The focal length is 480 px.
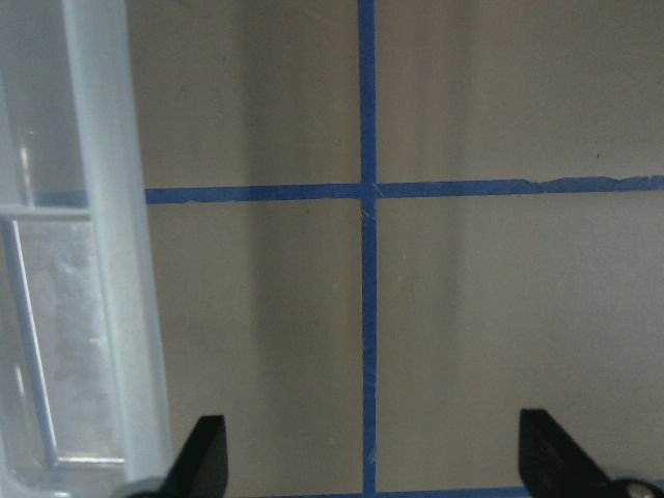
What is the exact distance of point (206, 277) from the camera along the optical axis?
12.94 inches

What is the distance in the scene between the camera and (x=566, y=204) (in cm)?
32.1

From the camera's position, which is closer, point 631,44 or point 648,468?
point 631,44

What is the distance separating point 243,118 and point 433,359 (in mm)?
211

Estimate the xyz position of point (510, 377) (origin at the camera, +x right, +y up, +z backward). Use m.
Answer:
(0.129, -0.094, -0.352)

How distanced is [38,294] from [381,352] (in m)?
0.240

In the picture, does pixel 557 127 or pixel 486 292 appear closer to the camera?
pixel 557 127

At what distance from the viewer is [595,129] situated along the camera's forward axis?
30.8cm

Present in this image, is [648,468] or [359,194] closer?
[359,194]

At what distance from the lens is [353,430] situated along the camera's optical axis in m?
0.361

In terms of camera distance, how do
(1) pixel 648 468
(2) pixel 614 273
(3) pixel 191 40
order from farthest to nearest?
1. (1) pixel 648 468
2. (2) pixel 614 273
3. (3) pixel 191 40

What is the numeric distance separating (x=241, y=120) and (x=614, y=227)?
0.257 m

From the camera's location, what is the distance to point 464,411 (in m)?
0.359

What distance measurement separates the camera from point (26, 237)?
1.045 feet

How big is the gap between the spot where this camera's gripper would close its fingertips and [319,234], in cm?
17.7

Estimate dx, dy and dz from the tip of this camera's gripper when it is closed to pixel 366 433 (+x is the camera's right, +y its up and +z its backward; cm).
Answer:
(1.3, -8.0, -20.2)

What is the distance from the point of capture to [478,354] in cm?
34.7

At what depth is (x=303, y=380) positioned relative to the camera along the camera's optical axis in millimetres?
350

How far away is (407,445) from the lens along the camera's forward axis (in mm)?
365

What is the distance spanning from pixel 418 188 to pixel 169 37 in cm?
17.9

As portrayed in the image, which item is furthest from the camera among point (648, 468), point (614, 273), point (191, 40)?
point (648, 468)

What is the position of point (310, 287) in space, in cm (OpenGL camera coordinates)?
(-1.6, -2.7, -33.2)

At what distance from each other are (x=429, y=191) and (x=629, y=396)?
0.721 feet

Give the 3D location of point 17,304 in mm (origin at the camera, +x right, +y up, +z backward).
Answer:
(-218, -38, -330)

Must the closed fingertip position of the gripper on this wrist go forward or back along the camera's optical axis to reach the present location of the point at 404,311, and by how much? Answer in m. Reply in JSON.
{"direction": "forward", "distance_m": 0.178}

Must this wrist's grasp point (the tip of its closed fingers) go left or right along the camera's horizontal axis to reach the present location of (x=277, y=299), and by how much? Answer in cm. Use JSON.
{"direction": "left", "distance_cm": 5.1}

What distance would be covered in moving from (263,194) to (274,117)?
49 millimetres
